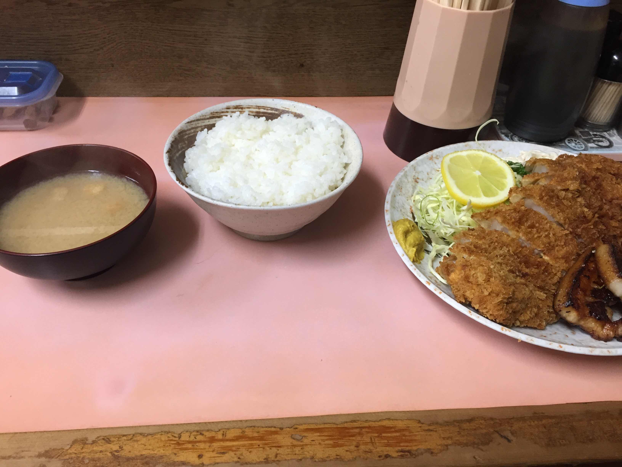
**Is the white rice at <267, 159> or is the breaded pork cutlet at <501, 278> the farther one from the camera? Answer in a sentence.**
Measured from the camera, the farther of the white rice at <267, 159> and the breaded pork cutlet at <501, 278> is the white rice.

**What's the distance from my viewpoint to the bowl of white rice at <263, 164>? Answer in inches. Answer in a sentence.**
The range from the camera to the bowl of white rice at <263, 164> is 15.8 inches.

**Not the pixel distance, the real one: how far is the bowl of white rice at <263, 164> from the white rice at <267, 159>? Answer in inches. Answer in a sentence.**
The white rice at <267, 159> lies at a distance from the bowl of white rice at <263, 164> of about 0.2 inches.

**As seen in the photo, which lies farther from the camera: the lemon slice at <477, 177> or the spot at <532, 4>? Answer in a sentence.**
Between the spot at <532, 4> and the lemon slice at <477, 177>, the one that lies farther from the camera is the spot at <532, 4>.

